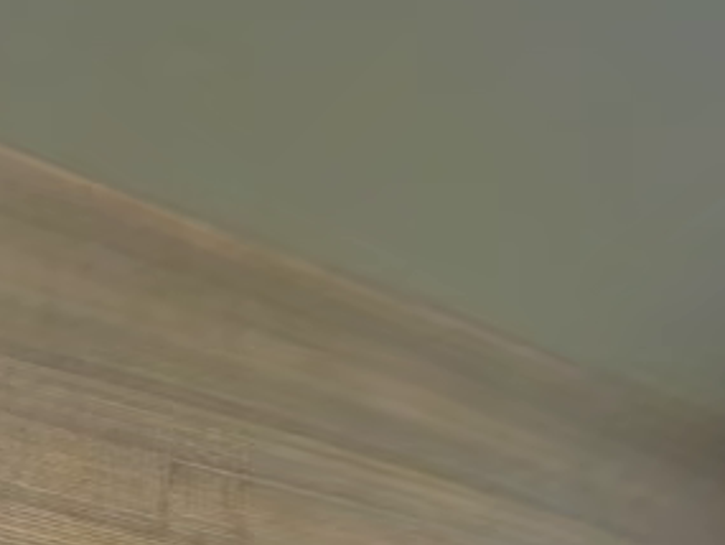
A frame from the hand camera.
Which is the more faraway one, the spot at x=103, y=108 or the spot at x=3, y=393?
spot at x=103, y=108
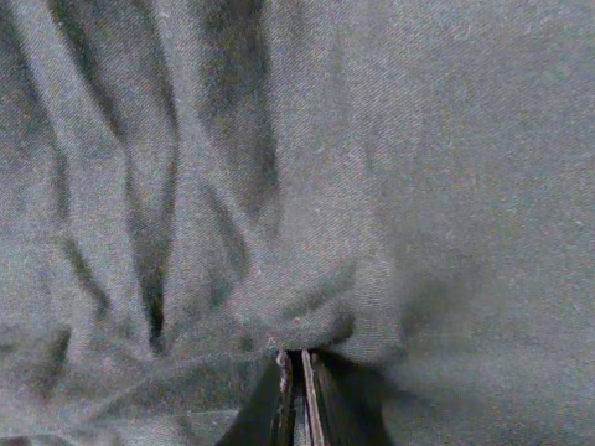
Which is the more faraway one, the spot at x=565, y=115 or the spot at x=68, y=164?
spot at x=68, y=164
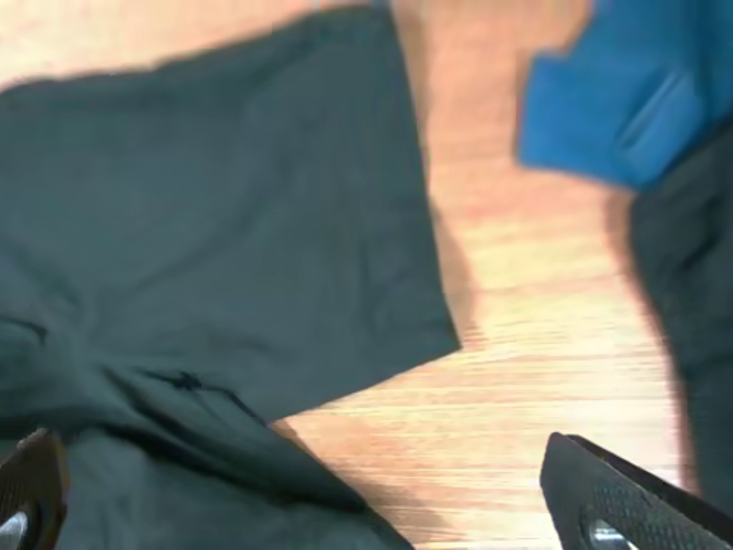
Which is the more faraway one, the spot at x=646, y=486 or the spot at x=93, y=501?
spot at x=93, y=501
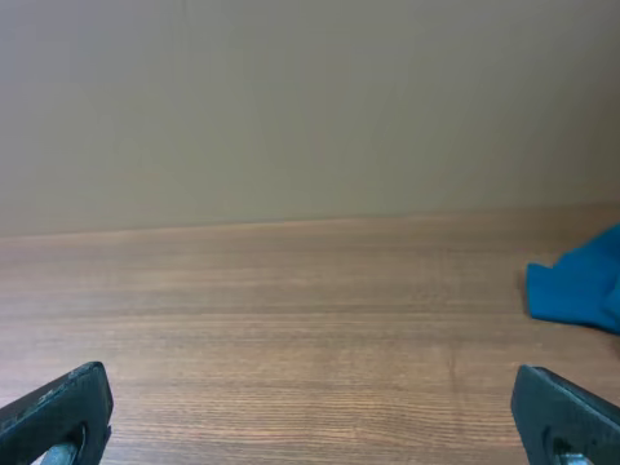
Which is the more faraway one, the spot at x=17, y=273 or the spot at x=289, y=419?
spot at x=17, y=273
